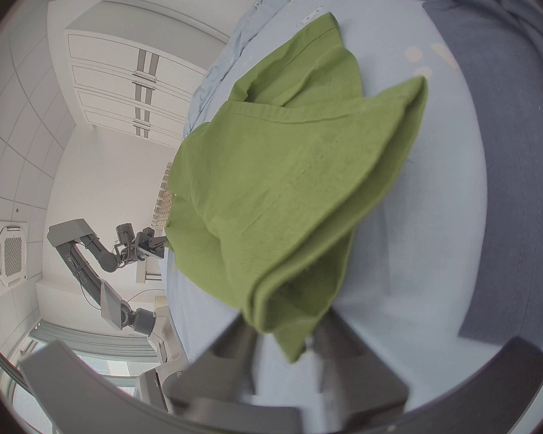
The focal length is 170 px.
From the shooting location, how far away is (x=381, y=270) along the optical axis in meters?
0.06

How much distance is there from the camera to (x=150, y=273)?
8.958ft

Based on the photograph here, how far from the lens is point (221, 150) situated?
6.94 inches

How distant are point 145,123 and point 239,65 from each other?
6.624 ft

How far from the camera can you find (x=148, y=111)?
1.39m

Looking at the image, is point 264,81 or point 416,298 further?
point 264,81

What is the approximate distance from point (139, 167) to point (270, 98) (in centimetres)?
294.4

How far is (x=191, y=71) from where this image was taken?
0.99 m

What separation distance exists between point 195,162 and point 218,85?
2.087ft

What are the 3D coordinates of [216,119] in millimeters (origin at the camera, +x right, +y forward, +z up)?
(-70, 183, 120)

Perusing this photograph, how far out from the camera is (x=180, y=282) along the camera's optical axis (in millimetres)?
320

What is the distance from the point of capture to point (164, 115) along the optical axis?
4.852 ft

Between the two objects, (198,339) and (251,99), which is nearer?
(251,99)

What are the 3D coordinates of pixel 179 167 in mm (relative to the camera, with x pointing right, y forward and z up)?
(-157, 257, 82)

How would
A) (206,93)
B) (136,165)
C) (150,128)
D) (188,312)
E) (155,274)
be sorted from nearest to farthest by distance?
(188,312) < (206,93) < (150,128) < (136,165) < (155,274)

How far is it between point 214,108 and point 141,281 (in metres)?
3.33

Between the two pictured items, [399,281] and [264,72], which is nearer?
[399,281]

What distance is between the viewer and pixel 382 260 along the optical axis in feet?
0.19

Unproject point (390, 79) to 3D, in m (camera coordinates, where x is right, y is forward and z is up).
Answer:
(0.064, 0.060, 0.075)

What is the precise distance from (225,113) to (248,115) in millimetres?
47

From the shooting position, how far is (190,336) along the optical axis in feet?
0.78

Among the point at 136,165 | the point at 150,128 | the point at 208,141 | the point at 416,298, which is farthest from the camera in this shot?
the point at 136,165

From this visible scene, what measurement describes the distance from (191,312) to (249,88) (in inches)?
13.23
